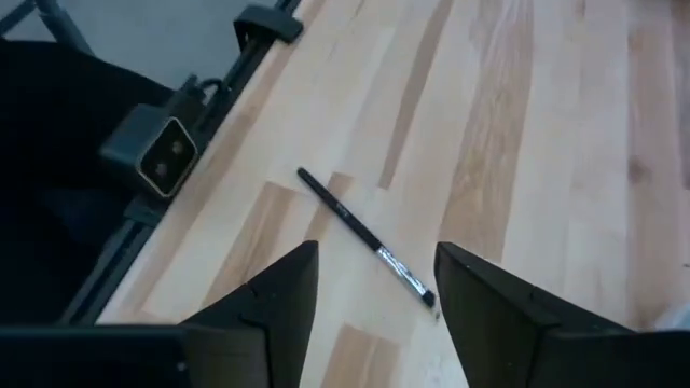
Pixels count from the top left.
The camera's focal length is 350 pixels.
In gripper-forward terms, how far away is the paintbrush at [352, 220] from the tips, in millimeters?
130
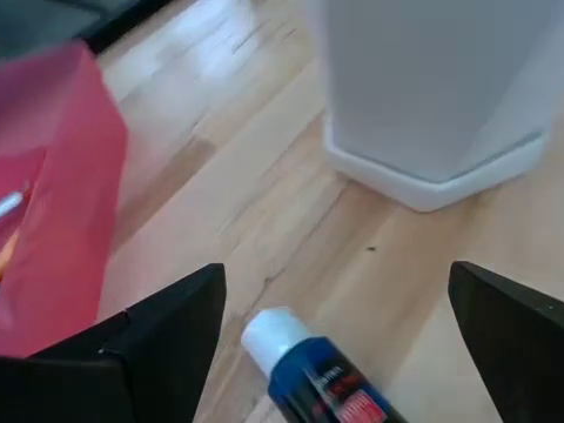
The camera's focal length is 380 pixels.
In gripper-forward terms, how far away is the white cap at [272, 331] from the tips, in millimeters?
36
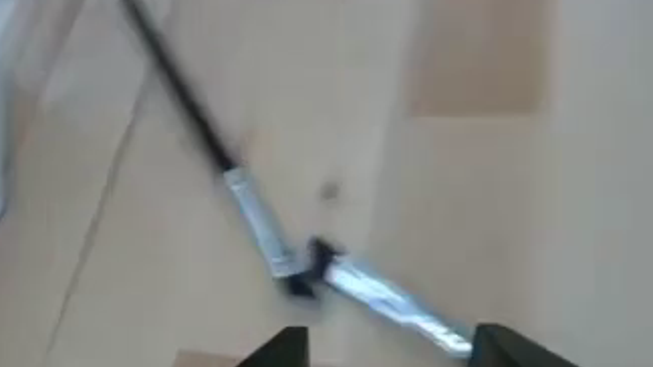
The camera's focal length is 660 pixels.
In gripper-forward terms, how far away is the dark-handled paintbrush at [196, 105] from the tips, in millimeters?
117
